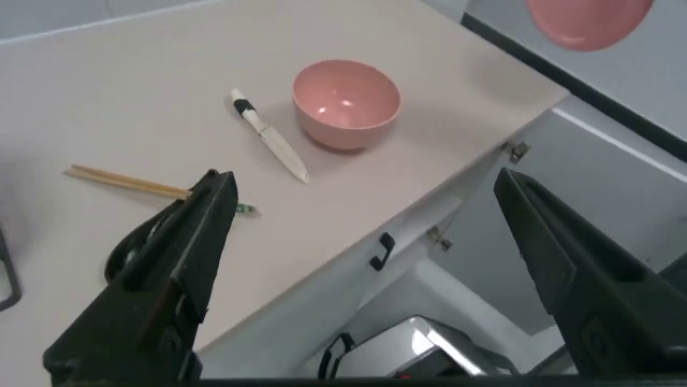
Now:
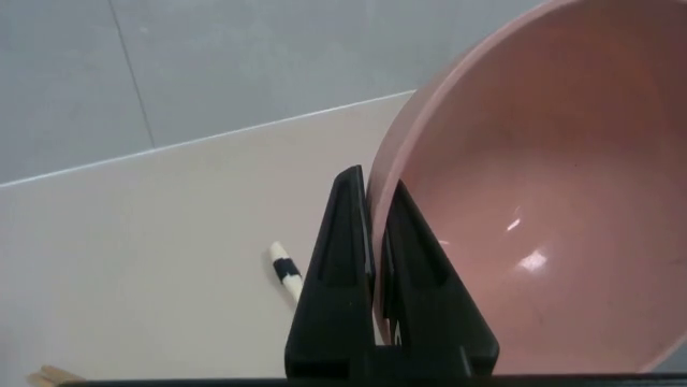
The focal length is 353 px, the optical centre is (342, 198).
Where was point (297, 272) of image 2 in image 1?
[253, 108]
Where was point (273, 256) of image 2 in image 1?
[233, 98]
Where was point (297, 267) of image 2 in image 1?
[252, 105]
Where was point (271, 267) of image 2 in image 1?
[231, 105]
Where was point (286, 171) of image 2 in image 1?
[237, 36]
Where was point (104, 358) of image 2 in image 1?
[114, 165]
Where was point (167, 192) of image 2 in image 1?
[133, 54]
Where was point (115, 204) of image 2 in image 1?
[87, 64]
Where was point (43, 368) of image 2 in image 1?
[73, 166]
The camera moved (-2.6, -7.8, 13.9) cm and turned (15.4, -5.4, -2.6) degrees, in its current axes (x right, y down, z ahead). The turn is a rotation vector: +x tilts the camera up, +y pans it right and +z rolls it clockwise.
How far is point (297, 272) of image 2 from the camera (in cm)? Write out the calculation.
Match in image 1: (253, 108)
Lens distortion: small
Without the rotation = (253, 108) rotated by (-15.4, 5.4, 2.6) degrees = (292, 203)
Parallax in y = 203 - 272 = -69 px
Pixels from centre = 203 - 198 = 5 px
Depth = (focal length * move down - pixels from centre * move ahead) / parallax = (353 * (-7.8) - 5 * 13.9) / (-69) = (-2753.4 - 69.5) / (-69) = -2822.9 / (-69) = 40.9 cm
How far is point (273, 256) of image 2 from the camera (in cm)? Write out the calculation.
Match in image 1: (233, 98)
Lens distortion: small
Without the rotation = (233, 98) rotated by (-15.4, 5.4, 2.6) degrees = (274, 193)
Parallax in y = 193 - 256 = -63 px
Pixels from centre = 193 - 198 = -5 px
Depth = (focal length * move down - pixels from centre * move ahead) / parallax = (353 * (-7.8) - (-5) * 13.9) / (-63) = (-2753.4 - (-69.5)) / (-63) = -2683.9 / (-63) = 42.6 cm
